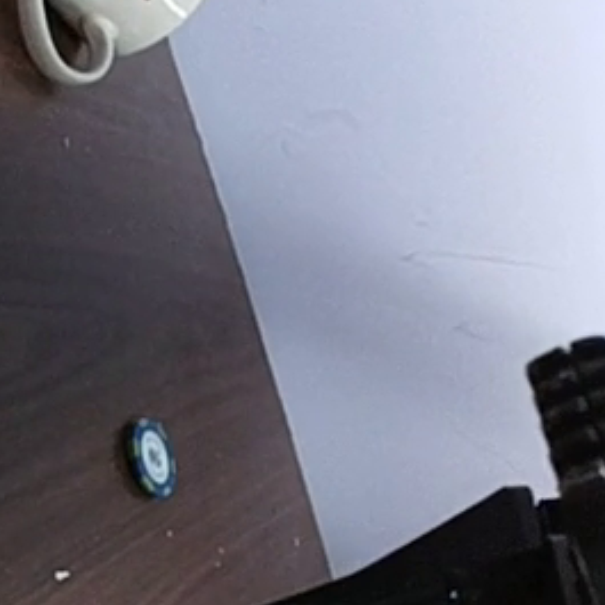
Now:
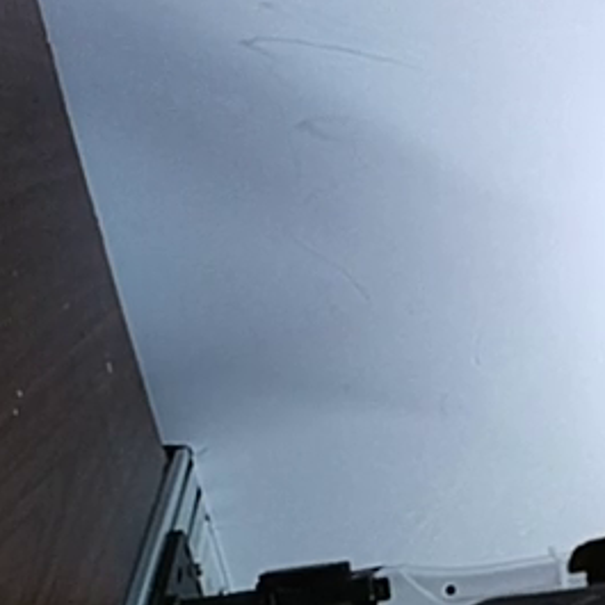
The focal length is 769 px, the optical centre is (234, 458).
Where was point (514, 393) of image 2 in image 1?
out of view
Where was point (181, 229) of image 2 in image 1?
[359, 425]
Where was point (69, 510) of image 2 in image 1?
out of view
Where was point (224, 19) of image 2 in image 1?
[386, 239]
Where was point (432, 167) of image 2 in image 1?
hidden
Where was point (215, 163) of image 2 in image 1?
[386, 366]
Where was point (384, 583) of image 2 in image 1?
out of view
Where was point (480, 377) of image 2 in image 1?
out of view
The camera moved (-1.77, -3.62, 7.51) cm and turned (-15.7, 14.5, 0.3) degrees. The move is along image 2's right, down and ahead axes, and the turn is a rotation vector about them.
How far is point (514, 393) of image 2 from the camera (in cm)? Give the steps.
Match in image 1: out of view, so can't triangulate
Estimated depth ≈ 61.6 cm
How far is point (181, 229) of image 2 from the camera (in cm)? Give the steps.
Match in image 1: (359, 425)
Lens distortion: too large to triangulate
Estimated depth ≈ 57.0 cm
